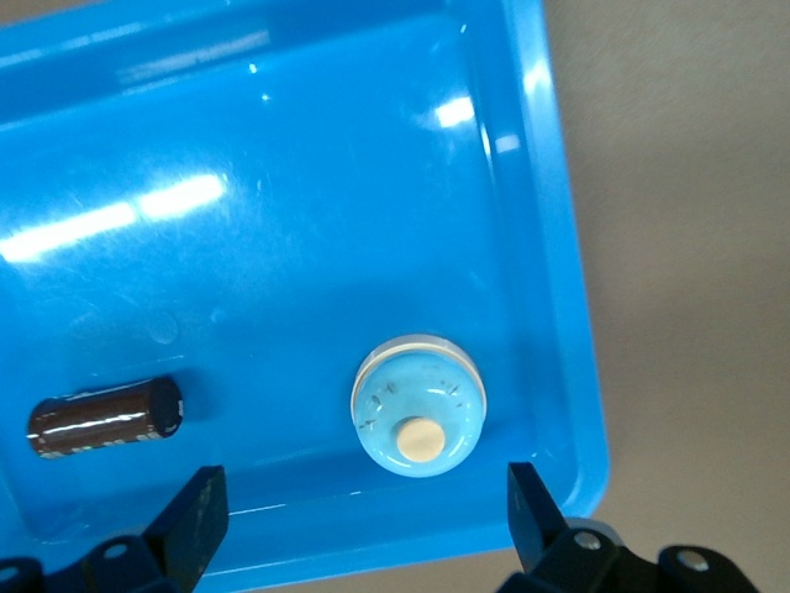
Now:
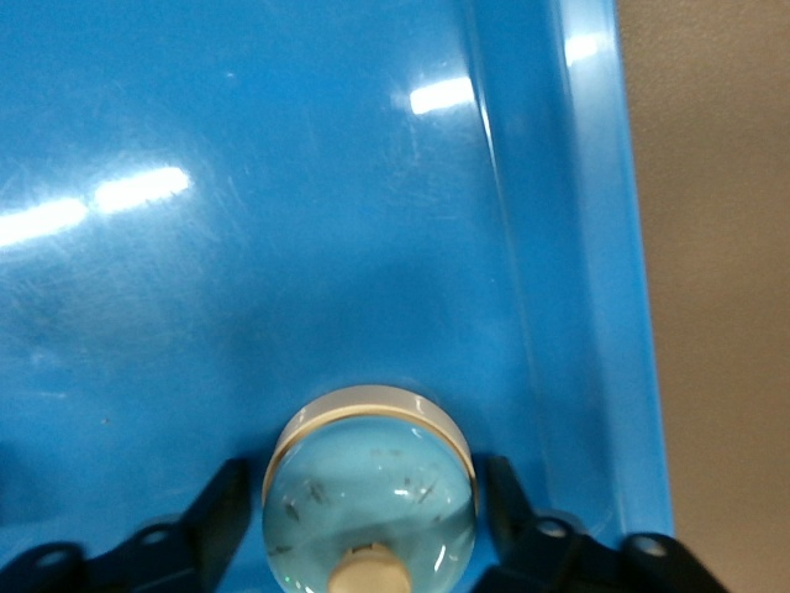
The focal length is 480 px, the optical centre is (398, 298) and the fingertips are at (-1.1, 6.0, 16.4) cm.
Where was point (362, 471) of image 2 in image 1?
[416, 376]
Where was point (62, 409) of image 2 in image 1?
[227, 347]
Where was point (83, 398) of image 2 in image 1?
[241, 340]
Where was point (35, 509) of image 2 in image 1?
[207, 410]
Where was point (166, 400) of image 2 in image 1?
[290, 342]
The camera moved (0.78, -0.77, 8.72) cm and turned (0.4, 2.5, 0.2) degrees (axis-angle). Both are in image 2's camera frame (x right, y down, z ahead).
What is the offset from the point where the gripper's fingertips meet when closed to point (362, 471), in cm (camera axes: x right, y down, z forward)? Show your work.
Match in image 1: (416, 376)
Lens distortion: small
Without the rotation = (416, 376) rotated by (-0.4, -2.5, -0.2) degrees = (395, 379)
Shift in y = 379 - 471 = -92 px
Pixels from centre = 379 - 298 = 81 px
Depth = (focal length * move down - pixels from centre * move ahead) / shift = (480 * (-0.77) - 81 * 8.72) / (-92) = (-369.6 - 706.32) / (-92) = -1075.92 / (-92) = 11.7 cm
Right of the camera = (x - centre x) * depth / focal length = (362 - 398) * 11.7 / 480 = -0.9 cm
Down from the camera = (y - centre y) * depth / focal length = (471 - 298) * 11.7 / 480 = 4.2 cm
From the fingertips = (right, down, depth) - fingertips = (-0.9, 4.2, 11.7) - (-1.1, 6.0, 16.4) = (0.2, -1.8, -4.7) cm
Between the fingers? no
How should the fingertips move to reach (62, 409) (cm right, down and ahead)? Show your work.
Match in image 1: (227, 347)
Lens distortion: small
Without the rotation = (227, 347) rotated by (-0.4, -2.5, -0.2) degrees = (203, 352)
Shift in x = 203 - 62 = 141 px
Pixels from centre = 203 - 398 = -195 px
Depth = (focal length * move right - pixels from centre * move ahead) / shift = (480 * 0.78 - (-195) * 8.72) / 141 = (374.4 - (-1700.4)) / 141 = 2074.8 / 141 = 14.7 cm
Right of the camera = (x - centre x) * depth / focal length = (62 - 398) * 14.7 / 480 = -10.3 cm
Down from the camera = (y - centre y) * depth / focal length = (409 - 298) * 14.7 / 480 = 3.4 cm
From the fingertips = (right, down, depth) - fingertips = (-10.3, 3.4, 14.7) - (-1.1, 6.0, 16.4) = (-9.2, -2.6, -1.7) cm
Between the fingers? no
